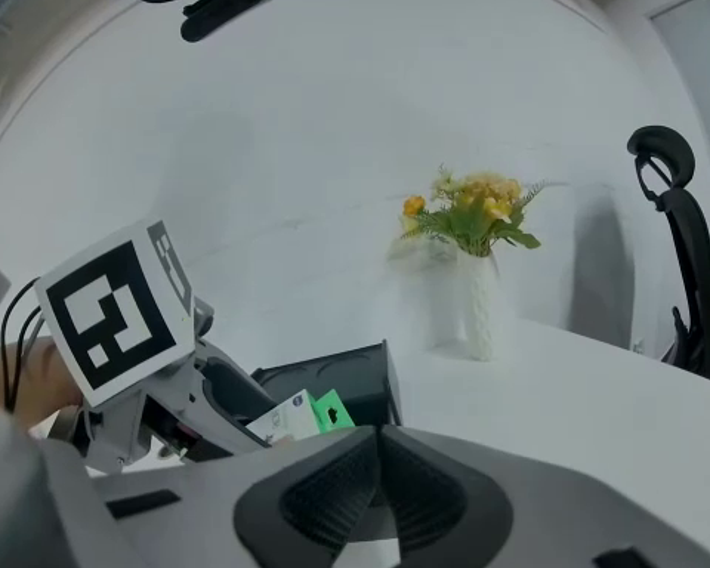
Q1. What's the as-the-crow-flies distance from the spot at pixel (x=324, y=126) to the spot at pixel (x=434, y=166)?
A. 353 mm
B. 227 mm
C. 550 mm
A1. B.

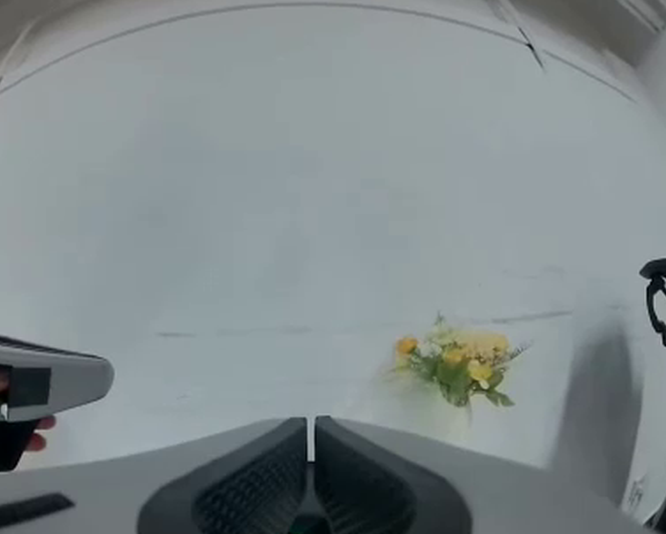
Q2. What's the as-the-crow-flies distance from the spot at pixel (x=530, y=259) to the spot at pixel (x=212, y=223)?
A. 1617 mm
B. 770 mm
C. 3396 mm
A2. B.

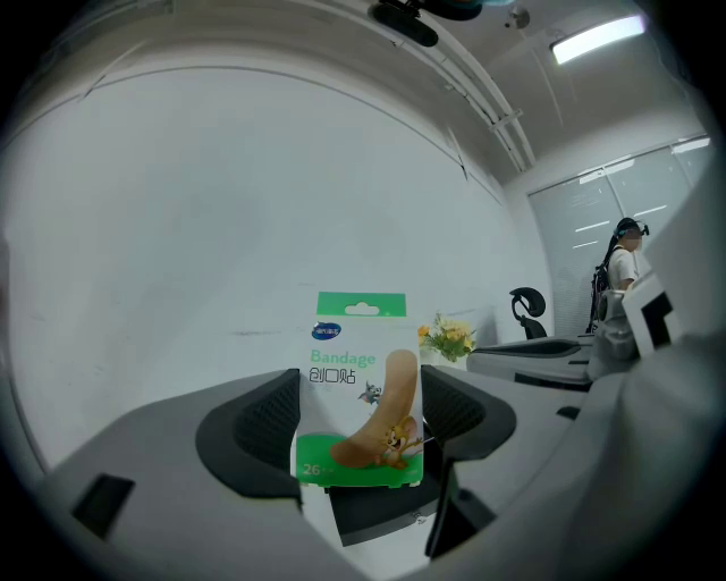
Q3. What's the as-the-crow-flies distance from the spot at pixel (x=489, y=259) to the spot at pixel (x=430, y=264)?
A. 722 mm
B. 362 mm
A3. A.

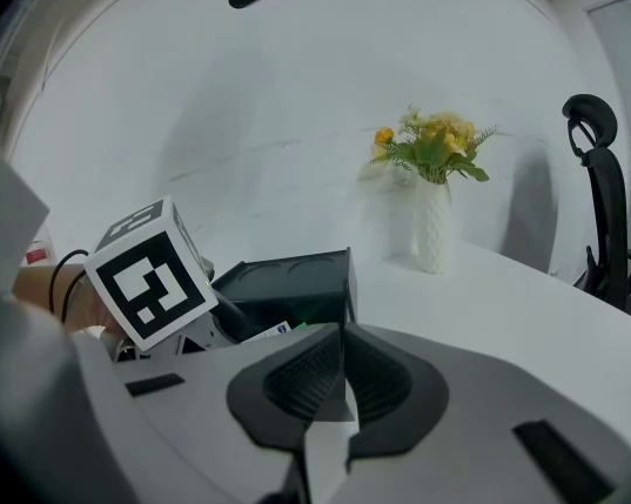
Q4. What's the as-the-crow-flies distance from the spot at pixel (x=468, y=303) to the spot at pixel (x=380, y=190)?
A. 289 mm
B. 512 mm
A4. A.

